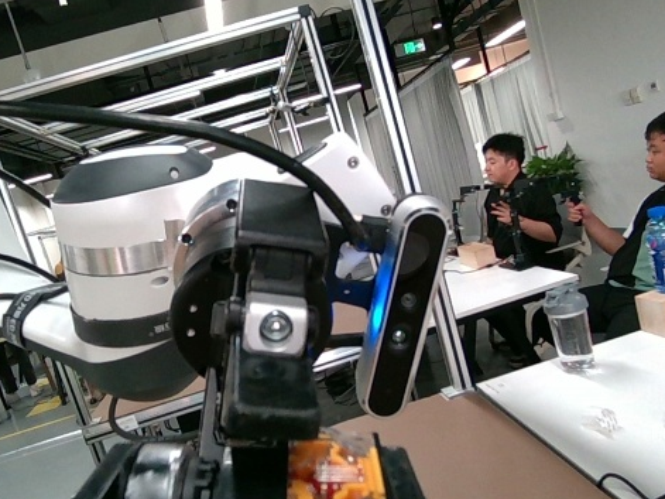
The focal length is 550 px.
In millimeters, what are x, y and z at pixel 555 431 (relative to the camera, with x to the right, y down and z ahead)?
(432, 355, 1069)

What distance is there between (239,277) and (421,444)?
42.30 inches

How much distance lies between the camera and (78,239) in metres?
0.308

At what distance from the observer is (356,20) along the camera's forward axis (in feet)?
4.169

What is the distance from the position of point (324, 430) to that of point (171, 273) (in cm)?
19.6

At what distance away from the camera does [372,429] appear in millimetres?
1286

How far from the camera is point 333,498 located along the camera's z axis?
0.124 metres

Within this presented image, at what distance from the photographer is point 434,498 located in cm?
95.4

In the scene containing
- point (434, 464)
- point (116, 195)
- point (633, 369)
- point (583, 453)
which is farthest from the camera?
point (633, 369)

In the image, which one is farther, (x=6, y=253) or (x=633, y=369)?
(x=633, y=369)

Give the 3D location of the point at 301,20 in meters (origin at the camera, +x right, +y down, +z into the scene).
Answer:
(-0.113, -0.810, 1.964)

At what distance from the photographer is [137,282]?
1.026ft

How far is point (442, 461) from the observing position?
106.7 cm

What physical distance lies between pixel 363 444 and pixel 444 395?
50.81 inches

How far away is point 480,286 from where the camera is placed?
2.389m

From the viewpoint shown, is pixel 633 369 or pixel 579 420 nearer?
pixel 579 420

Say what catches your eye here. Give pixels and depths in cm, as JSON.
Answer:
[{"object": "switch", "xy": [332, 498], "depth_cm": 12.4}]

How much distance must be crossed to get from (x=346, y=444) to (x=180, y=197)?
206mm
